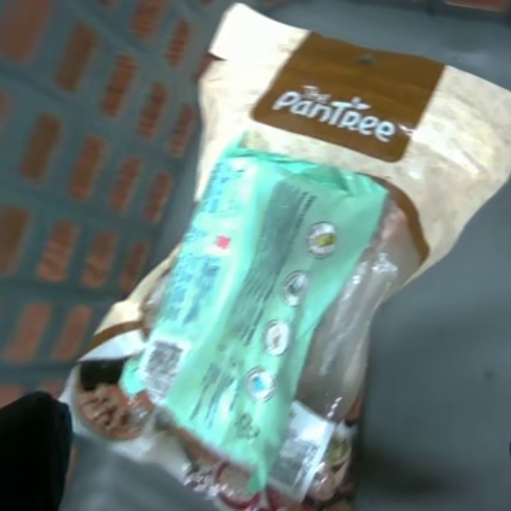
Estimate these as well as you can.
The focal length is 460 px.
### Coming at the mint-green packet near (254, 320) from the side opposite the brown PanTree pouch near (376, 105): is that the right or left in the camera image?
left

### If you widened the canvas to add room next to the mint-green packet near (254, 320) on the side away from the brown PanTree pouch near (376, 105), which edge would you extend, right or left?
left

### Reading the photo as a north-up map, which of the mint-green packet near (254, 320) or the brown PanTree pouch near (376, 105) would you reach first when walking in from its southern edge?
the mint-green packet

